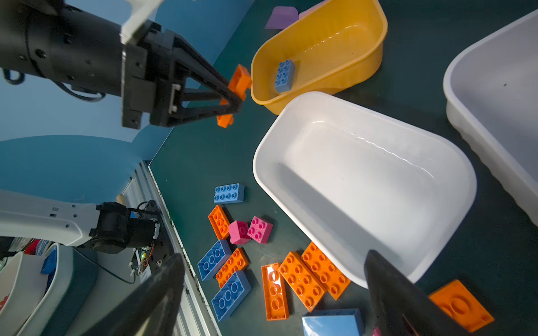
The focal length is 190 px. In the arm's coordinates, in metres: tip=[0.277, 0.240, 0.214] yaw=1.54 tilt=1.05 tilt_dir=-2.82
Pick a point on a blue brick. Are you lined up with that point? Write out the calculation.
Blue brick: at (228, 194)
Going straight down, the gripper lands at: (335, 260)
Error right in the picture ≈ -0.207 m
Error up in the picture ≈ 0.114 m
Picture right, in the arm's axes = (cos(yaw), sin(yaw)) = (cos(1.54), sin(1.54)) = (0.031, 1.000)
Picture up, in the arm's axes = (-sin(yaw), cos(yaw)) = (-1.000, 0.031)
Move = error right × picture right + error up × picture up = -0.207 × (0.031, 1.000) + 0.114 × (-1.000, 0.031) = (-0.120, -0.203) m
New position = tip + move = (0.277, 0.240) + (-0.120, -0.203) = (0.157, 0.037) m
Length of the move = √((-0.120)² + (-0.203)²) = 0.236 m
Lined up (within 0.02 m)? 0.236 ≥ 0.02, so no
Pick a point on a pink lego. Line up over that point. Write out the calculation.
Pink lego: at (260, 229)
Going straight down, the gripper lands at: (335, 260)
Error right in the picture ≈ -0.125 m
Error up in the picture ≈ 0.044 m
Picture right, in the arm's axes = (cos(yaw), sin(yaw)) = (cos(1.54), sin(1.54)) = (0.031, 1.000)
Picture up, in the arm's axes = (-sin(yaw), cos(yaw)) = (-1.000, 0.031)
Move = error right × picture right + error up × picture up = -0.125 × (0.031, 1.000) + 0.044 × (-1.000, 0.031) = (-0.048, -0.124) m
New position = tip + move = (0.277, 0.240) + (-0.048, -0.124) = (0.229, 0.116) m
Length of the move = √((-0.048)² + (-0.124)²) = 0.133 m
Already lined up (within 0.02 m)? 0.133 ≥ 0.02, so no
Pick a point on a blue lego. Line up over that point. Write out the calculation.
Blue lego: at (234, 291)
Going straight down, the gripper lands at: (335, 260)
Error right in the picture ≈ -0.178 m
Error up in the picture ≈ -0.039 m
Picture right, in the arm's axes = (cos(yaw), sin(yaw)) = (cos(1.54), sin(1.54)) = (0.031, 1.000)
Picture up, in the arm's axes = (-sin(yaw), cos(yaw)) = (-1.000, 0.031)
Move = error right × picture right + error up × picture up = -0.178 × (0.031, 1.000) + (-0.039) × (-1.000, 0.031) = (0.033, -0.179) m
New position = tip + move = (0.277, 0.240) + (0.033, -0.179) = (0.310, 0.061) m
Length of the move = √(0.033² + (-0.179)²) = 0.182 m
Already lined up (within 0.02 m)? 0.182 ≥ 0.02, so no
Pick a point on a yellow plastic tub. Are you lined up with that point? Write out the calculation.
Yellow plastic tub: at (331, 43)
Going straight down, the gripper lands at: (335, 260)
Error right in the picture ≈ 0.042 m (as if seen from straight overhead; perspective puts the point's pixel left of the landing spot)
Error up in the picture ≈ 0.375 m
Picture right, in the arm's axes = (cos(yaw), sin(yaw)) = (cos(1.54), sin(1.54)) = (0.031, 1.000)
Picture up, in the arm's axes = (-sin(yaw), cos(yaw)) = (-1.000, 0.031)
Move = error right × picture right + error up × picture up = 0.042 × (0.031, 1.000) + 0.375 × (-1.000, 0.031) = (-0.374, 0.054) m
New position = tip + move = (0.277, 0.240) + (-0.374, 0.054) = (-0.097, 0.294) m
Length of the move = √((-0.374)² + 0.054²) = 0.378 m
Lined up (within 0.02 m)? 0.378 ≥ 0.02, so no
